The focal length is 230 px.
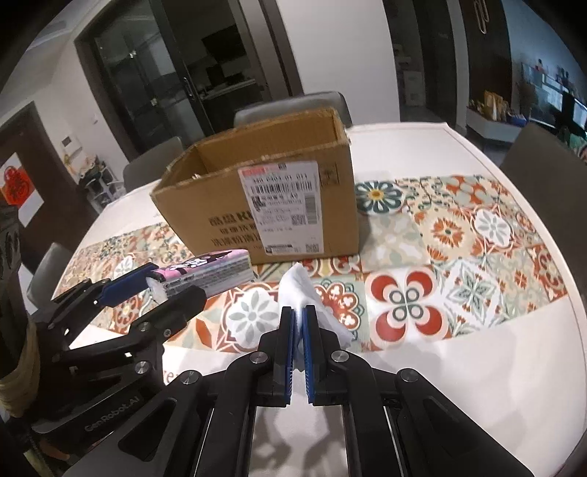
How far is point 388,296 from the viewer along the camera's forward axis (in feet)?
0.769

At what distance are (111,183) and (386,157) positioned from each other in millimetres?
2165

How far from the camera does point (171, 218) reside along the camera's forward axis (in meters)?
0.243

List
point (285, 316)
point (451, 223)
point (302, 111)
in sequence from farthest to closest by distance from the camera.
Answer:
point (302, 111) → point (451, 223) → point (285, 316)

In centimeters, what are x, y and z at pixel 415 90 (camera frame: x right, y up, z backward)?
(171.7, 235.5, -231.3)

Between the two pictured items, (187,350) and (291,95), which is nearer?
(187,350)

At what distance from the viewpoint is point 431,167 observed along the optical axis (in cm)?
36.4

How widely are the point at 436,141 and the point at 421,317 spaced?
0.457 m

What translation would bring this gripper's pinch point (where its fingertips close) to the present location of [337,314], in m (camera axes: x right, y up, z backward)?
(0.043, -0.030, -0.107)

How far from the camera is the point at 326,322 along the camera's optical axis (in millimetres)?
111

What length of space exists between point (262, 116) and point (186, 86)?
1088mm

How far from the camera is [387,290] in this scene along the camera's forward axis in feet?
0.783

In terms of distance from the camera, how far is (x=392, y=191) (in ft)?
1.123

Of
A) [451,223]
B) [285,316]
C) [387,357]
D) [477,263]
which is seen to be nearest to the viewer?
[285,316]

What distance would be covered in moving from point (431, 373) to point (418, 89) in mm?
3656

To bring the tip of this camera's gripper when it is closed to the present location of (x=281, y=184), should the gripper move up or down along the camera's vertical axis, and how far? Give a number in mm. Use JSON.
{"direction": "up", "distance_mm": 100}

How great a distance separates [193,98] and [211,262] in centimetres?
161.6

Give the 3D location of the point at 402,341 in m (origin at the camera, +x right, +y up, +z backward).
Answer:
(0.107, -0.090, -0.198)

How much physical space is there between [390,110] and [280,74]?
28.58 inches

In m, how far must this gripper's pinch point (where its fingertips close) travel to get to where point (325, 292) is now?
0.133

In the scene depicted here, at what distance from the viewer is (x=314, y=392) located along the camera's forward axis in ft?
0.214

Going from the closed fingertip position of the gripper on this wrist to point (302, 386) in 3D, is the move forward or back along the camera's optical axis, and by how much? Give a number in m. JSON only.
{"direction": "forward", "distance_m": 0.066}

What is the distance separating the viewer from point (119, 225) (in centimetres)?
56.8

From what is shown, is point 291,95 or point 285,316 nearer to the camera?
point 285,316

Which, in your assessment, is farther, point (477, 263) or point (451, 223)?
point (451, 223)

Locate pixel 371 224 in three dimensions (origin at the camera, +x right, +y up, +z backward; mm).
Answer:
(106, 41, -309)

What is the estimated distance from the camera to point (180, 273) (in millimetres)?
130
